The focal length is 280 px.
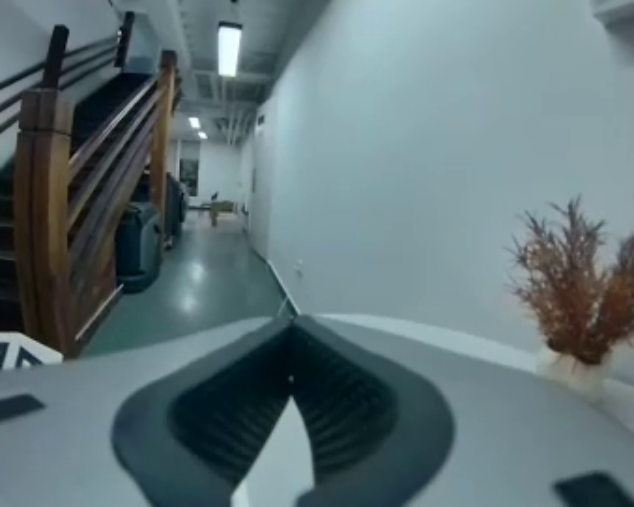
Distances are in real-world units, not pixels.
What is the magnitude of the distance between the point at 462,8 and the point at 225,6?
239.0 centimetres

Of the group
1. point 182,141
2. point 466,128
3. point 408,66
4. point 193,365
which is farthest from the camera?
point 182,141

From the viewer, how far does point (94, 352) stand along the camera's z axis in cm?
141.7

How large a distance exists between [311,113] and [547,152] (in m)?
1.55

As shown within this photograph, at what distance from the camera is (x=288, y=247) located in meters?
2.31

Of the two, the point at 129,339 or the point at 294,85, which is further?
the point at 294,85

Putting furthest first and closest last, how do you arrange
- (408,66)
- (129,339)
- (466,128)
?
(129,339)
(408,66)
(466,128)

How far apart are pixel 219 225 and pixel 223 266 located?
1679 mm

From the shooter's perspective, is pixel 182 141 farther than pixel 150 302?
Yes

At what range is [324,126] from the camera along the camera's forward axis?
1.49 metres

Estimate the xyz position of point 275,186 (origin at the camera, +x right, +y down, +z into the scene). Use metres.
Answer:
(-0.418, -0.673, 2.787)

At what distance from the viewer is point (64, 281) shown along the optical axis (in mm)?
979

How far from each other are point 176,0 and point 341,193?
2247 millimetres

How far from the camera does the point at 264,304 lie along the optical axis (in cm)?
235.0

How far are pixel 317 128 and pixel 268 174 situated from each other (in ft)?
5.38

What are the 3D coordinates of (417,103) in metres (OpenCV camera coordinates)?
(0.313, -0.430, 0.739)

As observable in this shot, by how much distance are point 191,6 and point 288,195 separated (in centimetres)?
201.0

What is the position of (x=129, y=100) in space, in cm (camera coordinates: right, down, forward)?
(-130.9, -99.8, 150.8)

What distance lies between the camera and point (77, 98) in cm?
256.3

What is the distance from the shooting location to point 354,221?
3.946 ft

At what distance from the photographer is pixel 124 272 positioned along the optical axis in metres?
2.13

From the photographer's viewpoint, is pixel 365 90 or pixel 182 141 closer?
pixel 365 90

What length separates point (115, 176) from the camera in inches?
64.85
